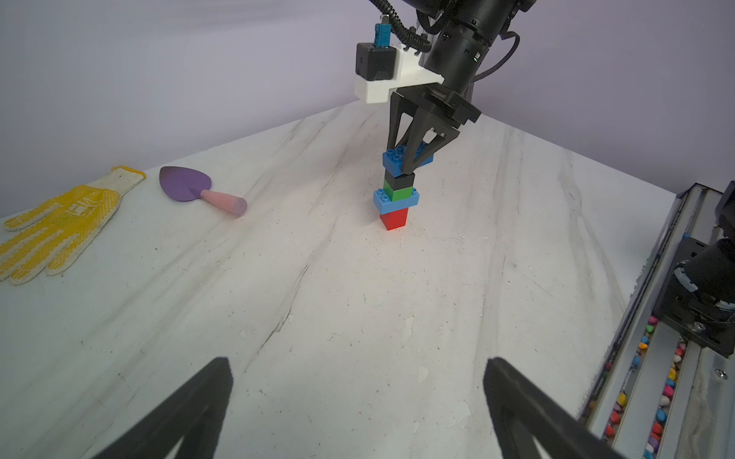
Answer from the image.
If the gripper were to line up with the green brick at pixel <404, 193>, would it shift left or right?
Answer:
right
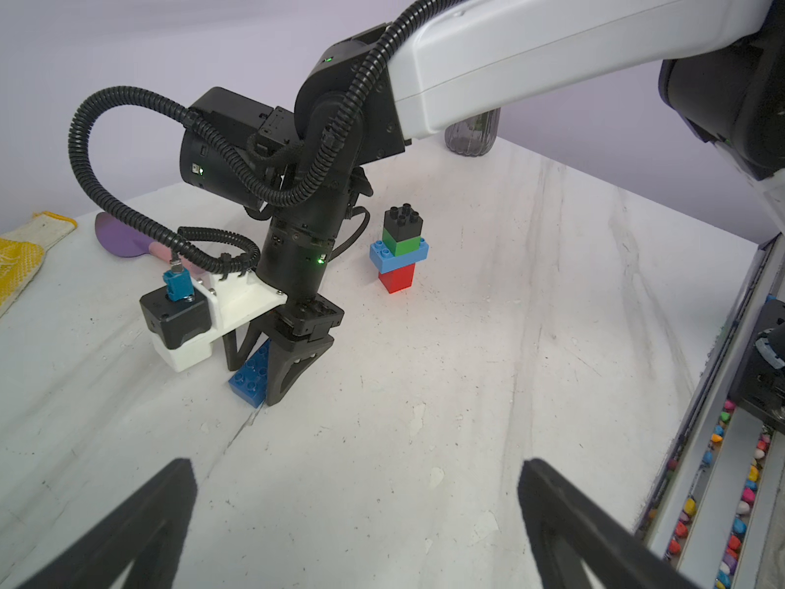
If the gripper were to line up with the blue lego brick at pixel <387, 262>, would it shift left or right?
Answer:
right
